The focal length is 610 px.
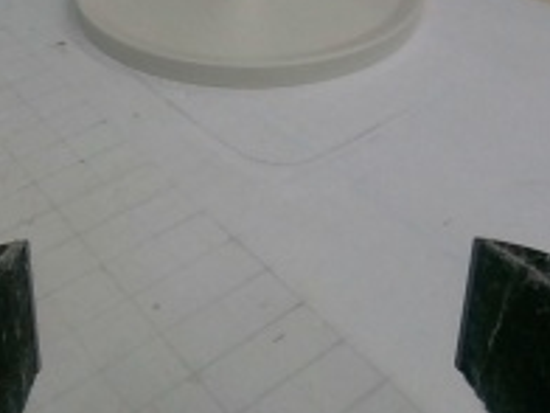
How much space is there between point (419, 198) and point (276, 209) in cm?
5.9

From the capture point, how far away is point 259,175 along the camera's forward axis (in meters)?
0.27

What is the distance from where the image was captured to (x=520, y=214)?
0.26 m

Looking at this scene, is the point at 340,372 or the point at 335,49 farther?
the point at 335,49

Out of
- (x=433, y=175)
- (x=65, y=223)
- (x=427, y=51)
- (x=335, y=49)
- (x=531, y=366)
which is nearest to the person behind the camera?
(x=531, y=366)

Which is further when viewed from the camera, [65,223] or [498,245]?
[65,223]

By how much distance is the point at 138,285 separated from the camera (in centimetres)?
21.7

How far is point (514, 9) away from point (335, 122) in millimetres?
158

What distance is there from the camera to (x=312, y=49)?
323mm

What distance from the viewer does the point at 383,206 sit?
0.841 feet

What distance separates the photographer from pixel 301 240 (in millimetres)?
239

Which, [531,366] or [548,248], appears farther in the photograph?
[548,248]

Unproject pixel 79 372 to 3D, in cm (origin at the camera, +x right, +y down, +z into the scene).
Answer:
(-6.4, 5.4, 18.9)

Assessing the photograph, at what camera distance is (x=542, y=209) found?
0.858 feet

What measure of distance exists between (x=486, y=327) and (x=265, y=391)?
4.17 inches

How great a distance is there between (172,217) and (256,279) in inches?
1.78

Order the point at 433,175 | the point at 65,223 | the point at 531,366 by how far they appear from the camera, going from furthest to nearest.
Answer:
the point at 433,175
the point at 65,223
the point at 531,366

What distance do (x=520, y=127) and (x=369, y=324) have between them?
140mm

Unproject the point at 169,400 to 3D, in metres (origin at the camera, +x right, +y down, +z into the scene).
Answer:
(-0.033, 0.061, 0.185)

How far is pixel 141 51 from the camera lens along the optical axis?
12.41 inches

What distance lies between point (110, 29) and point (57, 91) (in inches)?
1.97

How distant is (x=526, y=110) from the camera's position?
310 mm

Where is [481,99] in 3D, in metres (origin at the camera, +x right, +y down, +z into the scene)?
(0.097, -0.050, 0.315)
